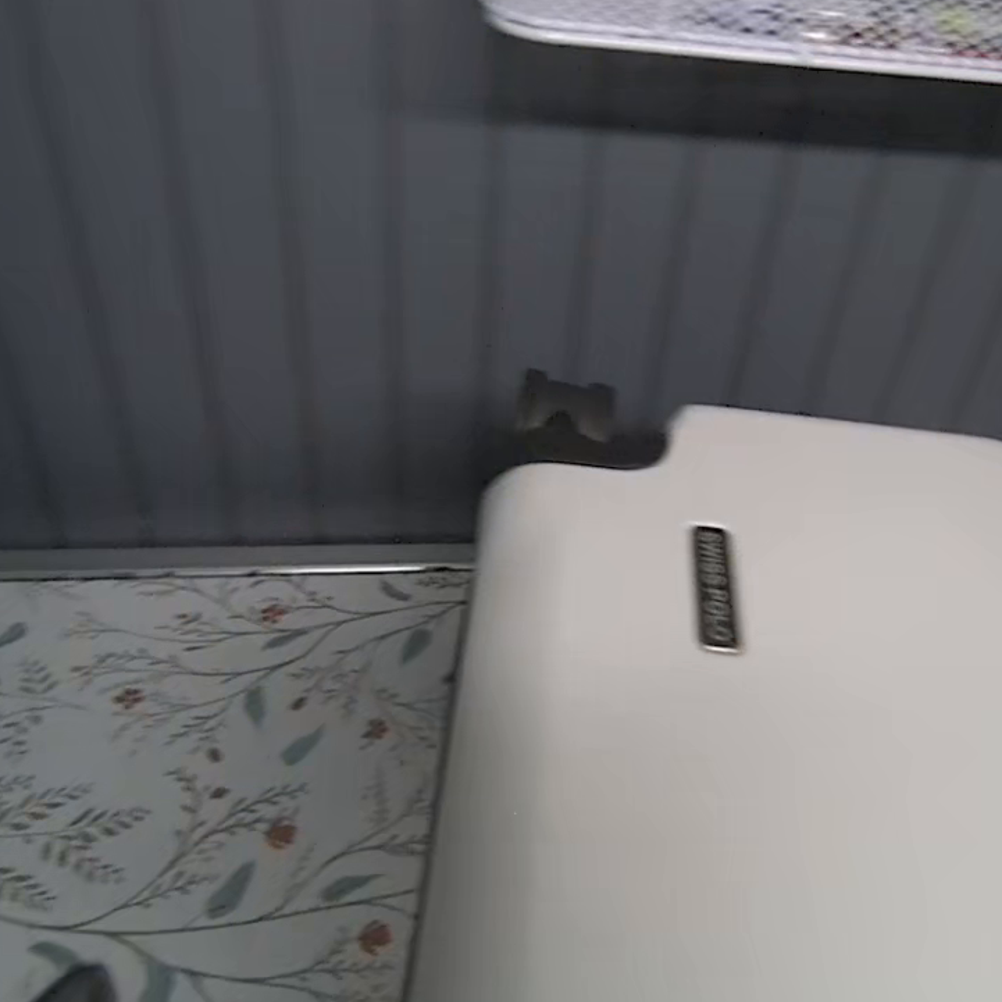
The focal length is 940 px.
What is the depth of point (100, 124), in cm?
47.9
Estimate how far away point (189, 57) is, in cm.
46.6
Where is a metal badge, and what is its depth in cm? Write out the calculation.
Location: (715, 595)
Edges: (708, 526), (720, 652)
Span in pixels = √((720 − 708)² + (652 − 526)²) = 127 px
Real span ≈ 4.8 cm
Distance = focal length × real span / span in pixels = 940 × 4.8 / 127 = 35.5 cm
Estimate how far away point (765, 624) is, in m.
0.325
